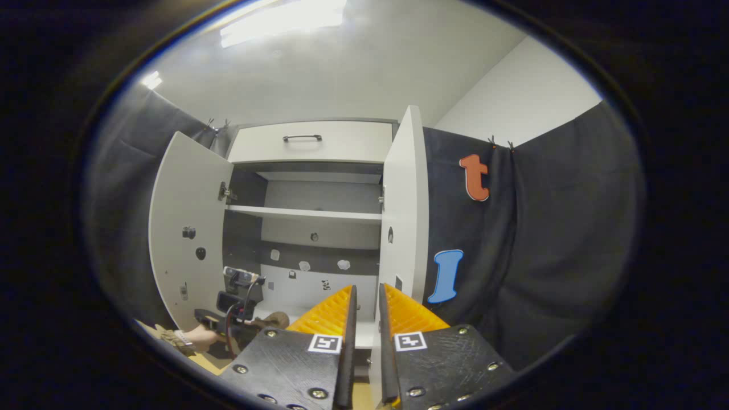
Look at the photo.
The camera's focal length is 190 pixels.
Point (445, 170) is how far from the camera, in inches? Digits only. 32.3
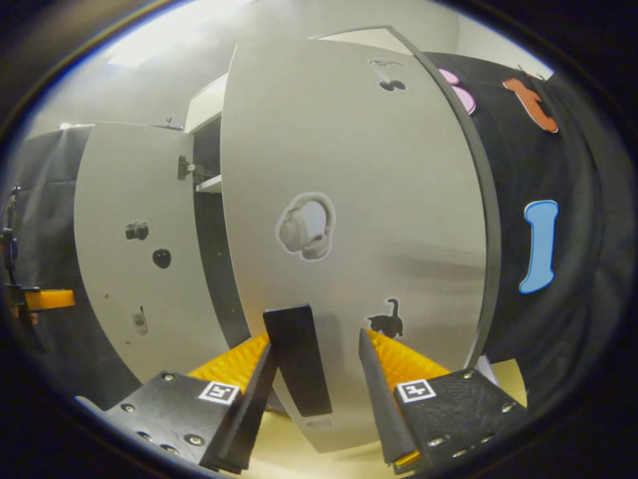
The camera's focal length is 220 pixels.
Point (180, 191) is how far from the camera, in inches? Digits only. 15.9
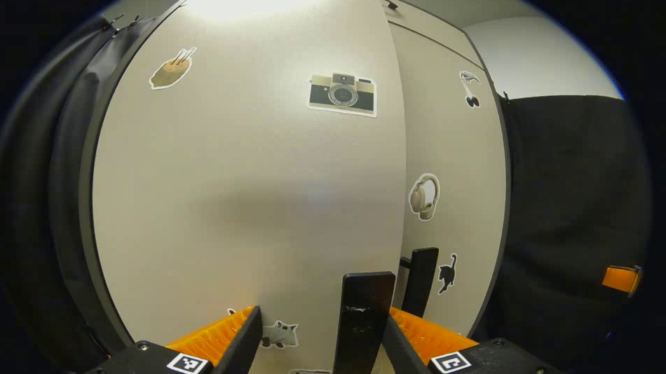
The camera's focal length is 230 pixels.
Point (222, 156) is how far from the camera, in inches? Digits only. 4.8
